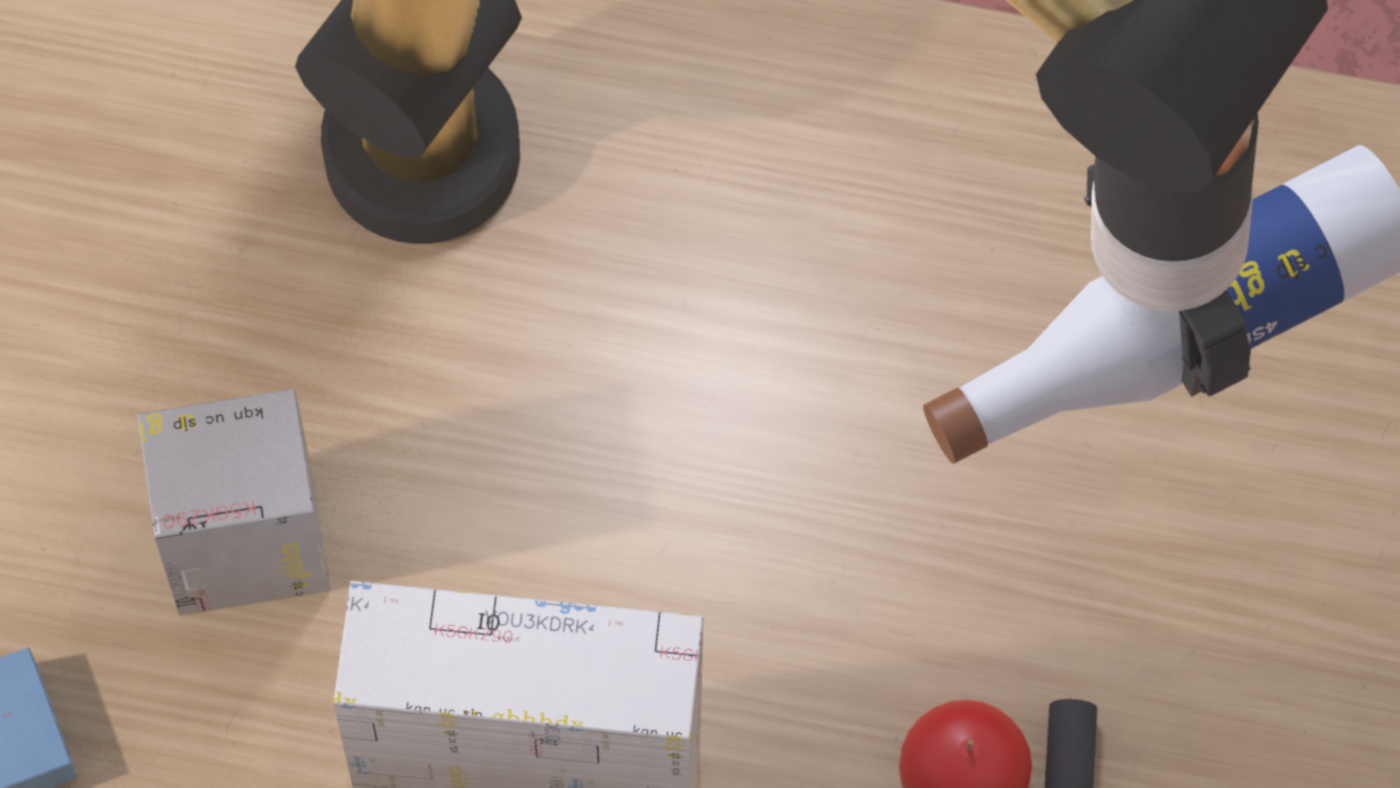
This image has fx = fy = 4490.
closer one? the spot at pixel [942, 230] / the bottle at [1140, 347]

The bottle at [1140, 347] sits closer.

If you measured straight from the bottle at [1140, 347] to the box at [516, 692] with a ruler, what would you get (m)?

Straight line: 0.34 m.

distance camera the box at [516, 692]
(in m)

I'd estimate 2.08 m.

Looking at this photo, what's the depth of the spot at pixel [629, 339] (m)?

The spot at pixel [629, 339] sits about 2.39 m away.

